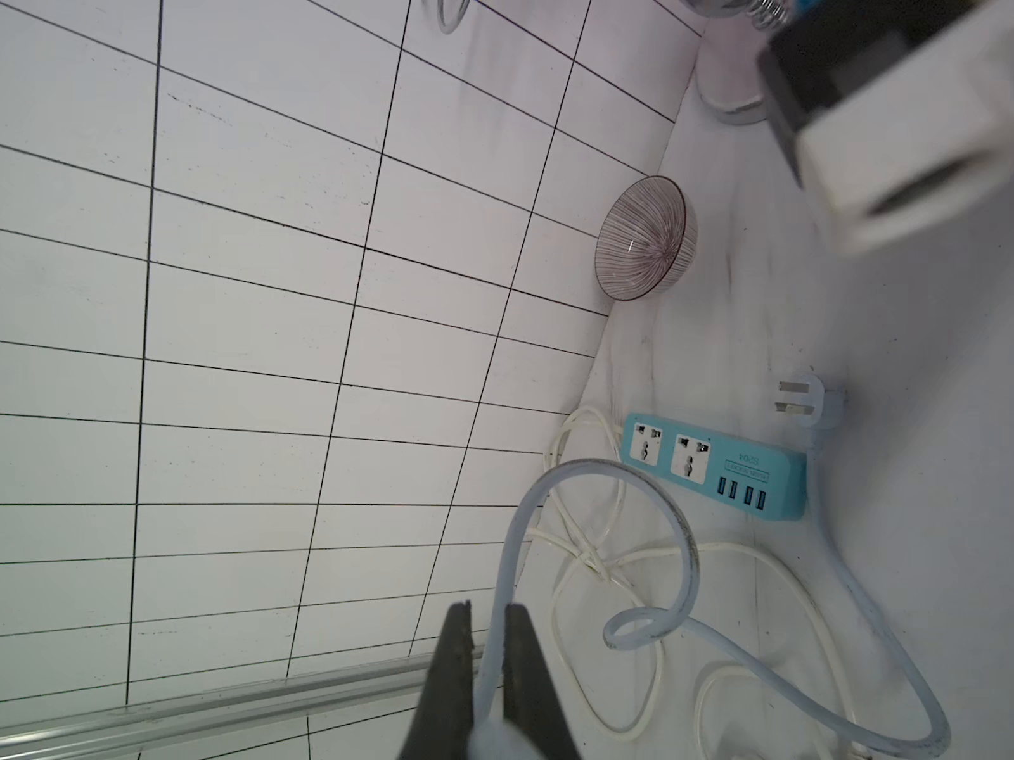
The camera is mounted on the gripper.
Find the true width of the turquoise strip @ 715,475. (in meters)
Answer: roughly 0.047 meters
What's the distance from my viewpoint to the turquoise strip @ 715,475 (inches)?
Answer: That's 13.3 inches.
